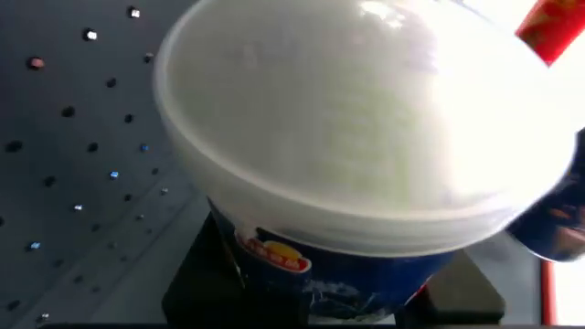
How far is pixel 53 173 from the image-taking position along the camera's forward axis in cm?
15.1

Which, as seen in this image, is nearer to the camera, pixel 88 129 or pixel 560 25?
pixel 88 129

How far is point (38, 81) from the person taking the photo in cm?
12.8

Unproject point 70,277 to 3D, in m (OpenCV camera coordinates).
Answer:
(-0.136, 0.066, 0.187)

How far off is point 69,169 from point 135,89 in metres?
0.056

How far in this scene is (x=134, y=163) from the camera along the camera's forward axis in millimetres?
197

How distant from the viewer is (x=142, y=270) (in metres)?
0.233

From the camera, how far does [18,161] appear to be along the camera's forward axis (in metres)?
0.135

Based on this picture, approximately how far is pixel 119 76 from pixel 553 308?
1.106 feet

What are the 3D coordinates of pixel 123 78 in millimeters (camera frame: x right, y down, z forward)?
(-91, -51, 164)

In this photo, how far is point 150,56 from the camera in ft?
0.571

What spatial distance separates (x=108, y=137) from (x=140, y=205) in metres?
0.062

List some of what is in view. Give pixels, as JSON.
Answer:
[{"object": "lid", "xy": [366, 119]}]

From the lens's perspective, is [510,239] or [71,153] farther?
[510,239]

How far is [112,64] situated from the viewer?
0.509 feet

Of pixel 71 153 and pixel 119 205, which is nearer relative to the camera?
pixel 71 153

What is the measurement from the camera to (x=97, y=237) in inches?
7.64

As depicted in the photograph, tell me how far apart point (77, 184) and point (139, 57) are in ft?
0.258
